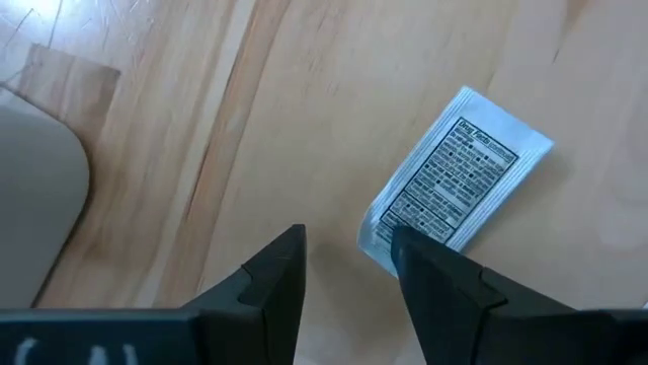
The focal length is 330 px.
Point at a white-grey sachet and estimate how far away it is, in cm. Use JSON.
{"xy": [458, 181], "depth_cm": 9.3}
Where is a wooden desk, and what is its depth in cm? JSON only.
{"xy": [303, 91], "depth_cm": 10.4}
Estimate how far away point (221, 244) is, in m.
0.11
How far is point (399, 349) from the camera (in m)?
0.10
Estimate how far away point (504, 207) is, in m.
0.09
